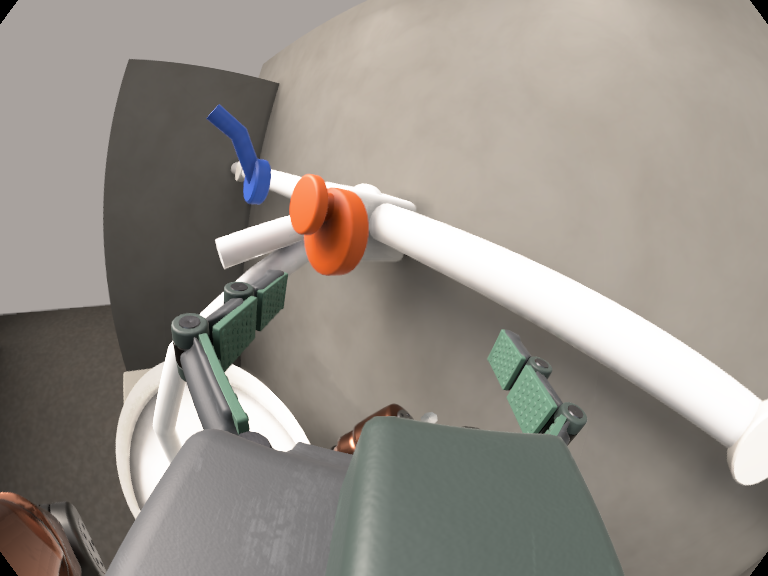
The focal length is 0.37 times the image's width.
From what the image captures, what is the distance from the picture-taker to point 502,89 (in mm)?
446

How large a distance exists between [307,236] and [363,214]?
92 mm

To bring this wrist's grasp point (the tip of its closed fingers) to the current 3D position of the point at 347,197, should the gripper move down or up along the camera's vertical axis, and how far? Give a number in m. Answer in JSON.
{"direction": "up", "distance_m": 0.121}

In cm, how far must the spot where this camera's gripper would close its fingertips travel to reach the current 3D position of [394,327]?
55.4

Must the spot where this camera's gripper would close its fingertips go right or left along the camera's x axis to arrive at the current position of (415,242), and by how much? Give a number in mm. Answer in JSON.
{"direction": "right", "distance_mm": 44}

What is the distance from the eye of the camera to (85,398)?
1.023 meters

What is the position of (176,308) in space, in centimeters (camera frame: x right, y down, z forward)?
(-130.3, 12.9, 142.6)

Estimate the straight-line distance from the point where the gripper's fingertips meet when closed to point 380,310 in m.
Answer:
0.583

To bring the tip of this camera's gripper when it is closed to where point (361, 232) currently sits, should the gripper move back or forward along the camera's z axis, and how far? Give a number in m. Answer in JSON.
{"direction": "forward", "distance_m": 0.133}

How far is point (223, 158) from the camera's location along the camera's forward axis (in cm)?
127.0

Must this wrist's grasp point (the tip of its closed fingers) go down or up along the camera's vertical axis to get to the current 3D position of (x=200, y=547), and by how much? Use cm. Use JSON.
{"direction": "down", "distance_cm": 1.6}

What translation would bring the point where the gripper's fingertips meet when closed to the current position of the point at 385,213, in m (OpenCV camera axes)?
(-0.003, -0.154, 0.323)

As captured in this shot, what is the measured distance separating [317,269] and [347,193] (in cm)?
10.2

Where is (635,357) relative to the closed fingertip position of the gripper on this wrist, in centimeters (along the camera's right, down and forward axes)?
(27.5, 5.8, 4.6)

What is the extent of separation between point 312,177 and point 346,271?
11.7 centimetres

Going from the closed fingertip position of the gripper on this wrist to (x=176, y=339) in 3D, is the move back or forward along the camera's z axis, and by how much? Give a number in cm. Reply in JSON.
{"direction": "back", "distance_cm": 8.7}

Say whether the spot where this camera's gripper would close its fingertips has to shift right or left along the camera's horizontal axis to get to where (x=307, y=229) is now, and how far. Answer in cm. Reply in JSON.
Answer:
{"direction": "left", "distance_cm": 8.8}

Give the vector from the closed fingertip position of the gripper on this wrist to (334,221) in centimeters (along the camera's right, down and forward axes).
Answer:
(-6.2, -9.5, 13.7)

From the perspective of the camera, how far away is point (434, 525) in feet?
0.061

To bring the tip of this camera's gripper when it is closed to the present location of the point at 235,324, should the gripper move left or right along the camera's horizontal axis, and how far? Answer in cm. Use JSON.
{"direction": "left", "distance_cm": 6.9}
